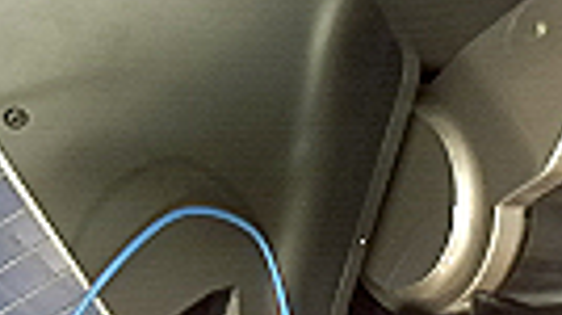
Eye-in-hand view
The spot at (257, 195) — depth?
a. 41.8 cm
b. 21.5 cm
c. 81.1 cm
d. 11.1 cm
b.
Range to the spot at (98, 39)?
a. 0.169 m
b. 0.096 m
a.
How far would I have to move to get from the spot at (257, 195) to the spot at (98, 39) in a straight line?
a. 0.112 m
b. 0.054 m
a.
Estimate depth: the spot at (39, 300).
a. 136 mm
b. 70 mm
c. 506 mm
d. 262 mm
c.
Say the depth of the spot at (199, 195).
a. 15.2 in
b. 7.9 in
b.
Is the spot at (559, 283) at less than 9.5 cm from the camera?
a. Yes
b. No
b.
